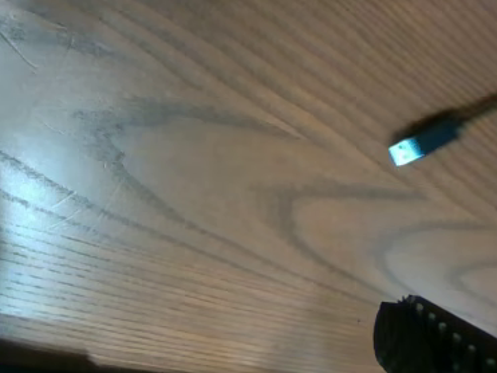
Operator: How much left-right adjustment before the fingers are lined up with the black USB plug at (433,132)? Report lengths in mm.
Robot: Right by 138 mm
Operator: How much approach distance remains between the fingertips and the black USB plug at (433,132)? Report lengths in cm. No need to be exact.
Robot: ~16 cm
